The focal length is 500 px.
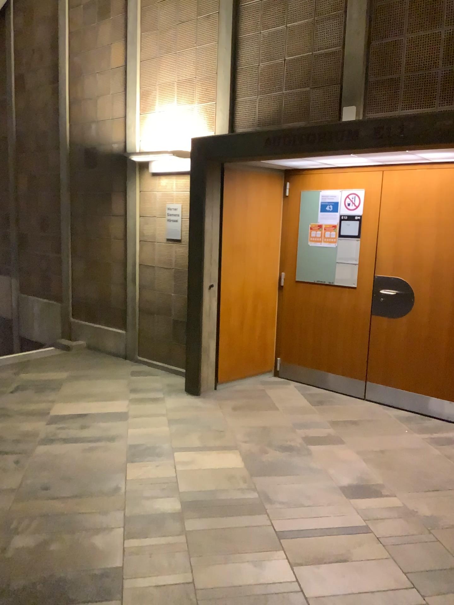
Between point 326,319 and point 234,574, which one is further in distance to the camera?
point 326,319

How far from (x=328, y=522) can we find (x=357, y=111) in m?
2.76

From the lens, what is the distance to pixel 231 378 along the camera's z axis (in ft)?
16.0

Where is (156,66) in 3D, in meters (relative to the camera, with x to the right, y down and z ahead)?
(-0.68, -2.22, 4.89)

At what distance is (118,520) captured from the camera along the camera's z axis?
259cm

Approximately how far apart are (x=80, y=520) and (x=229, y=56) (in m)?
3.78

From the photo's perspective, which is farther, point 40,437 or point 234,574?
point 40,437

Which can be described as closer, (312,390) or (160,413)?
(160,413)

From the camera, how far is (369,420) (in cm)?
407

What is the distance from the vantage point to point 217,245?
14.7 feet

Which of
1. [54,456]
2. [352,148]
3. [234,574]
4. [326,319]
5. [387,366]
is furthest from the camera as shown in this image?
[326,319]

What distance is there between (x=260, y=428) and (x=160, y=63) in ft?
11.5

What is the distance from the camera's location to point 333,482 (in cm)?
307

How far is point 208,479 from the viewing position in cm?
304

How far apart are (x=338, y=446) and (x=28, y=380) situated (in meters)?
2.86

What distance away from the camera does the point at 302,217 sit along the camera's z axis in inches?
190

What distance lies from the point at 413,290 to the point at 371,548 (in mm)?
2352

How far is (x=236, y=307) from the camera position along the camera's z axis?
15.6 feet

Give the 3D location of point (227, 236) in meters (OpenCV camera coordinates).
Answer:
(0.01, -0.54, 4.56)

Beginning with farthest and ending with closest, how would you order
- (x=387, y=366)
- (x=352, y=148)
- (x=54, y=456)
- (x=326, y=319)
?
1. (x=326, y=319)
2. (x=387, y=366)
3. (x=352, y=148)
4. (x=54, y=456)

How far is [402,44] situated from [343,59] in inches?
17.1

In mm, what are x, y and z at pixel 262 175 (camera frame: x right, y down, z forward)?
(339, -1125, 4695)

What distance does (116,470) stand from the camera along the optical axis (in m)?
3.09
